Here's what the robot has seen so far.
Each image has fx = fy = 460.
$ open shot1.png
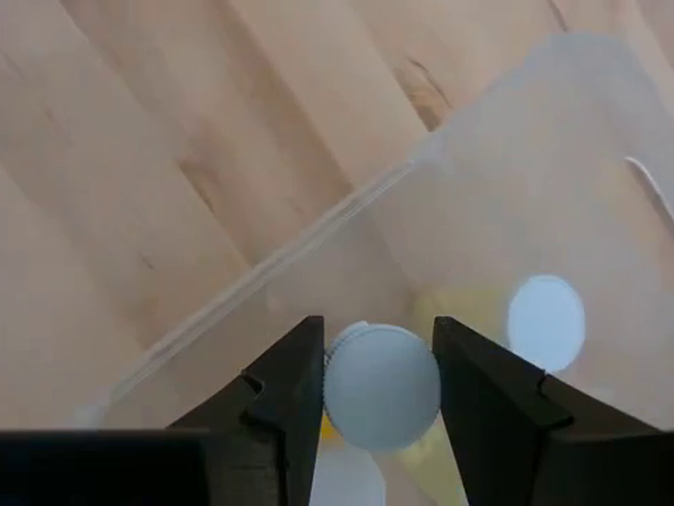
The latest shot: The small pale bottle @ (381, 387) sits 0.096 m from the camera.
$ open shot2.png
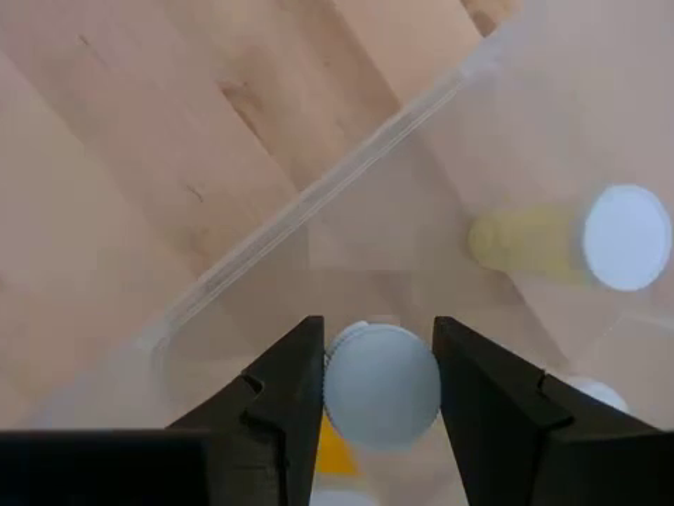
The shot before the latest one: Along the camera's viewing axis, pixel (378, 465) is 0.178 m out.
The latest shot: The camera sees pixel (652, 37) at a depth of 0.188 m.
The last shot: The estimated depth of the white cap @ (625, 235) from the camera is 0.112 m.
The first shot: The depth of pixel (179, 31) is 0.165 m.
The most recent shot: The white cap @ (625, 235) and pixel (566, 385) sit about 0.061 m from each other.
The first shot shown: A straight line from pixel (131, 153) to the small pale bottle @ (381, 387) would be 0.120 m long.
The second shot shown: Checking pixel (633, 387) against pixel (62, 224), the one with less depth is pixel (62, 224).
